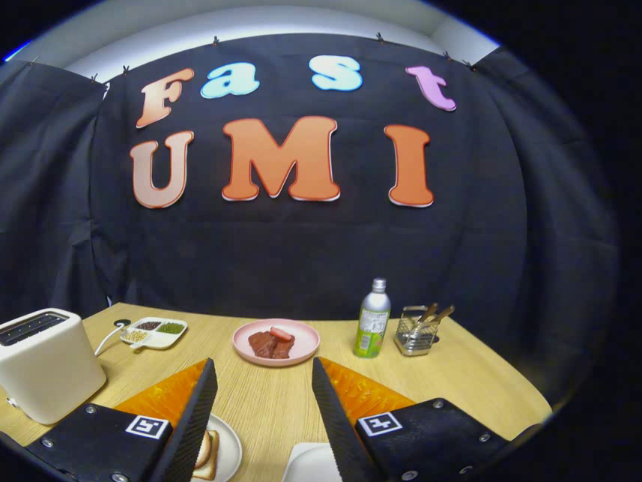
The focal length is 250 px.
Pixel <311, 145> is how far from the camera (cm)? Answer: The distance from the camera to pixel <311, 145> is 72.7 cm.
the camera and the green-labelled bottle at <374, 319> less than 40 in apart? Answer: yes
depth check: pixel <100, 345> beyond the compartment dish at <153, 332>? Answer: no
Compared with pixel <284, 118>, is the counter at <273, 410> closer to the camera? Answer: yes
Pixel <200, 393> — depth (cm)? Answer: The estimated depth of pixel <200, 393> from the camera is 8.4 cm.
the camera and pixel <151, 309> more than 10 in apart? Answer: yes
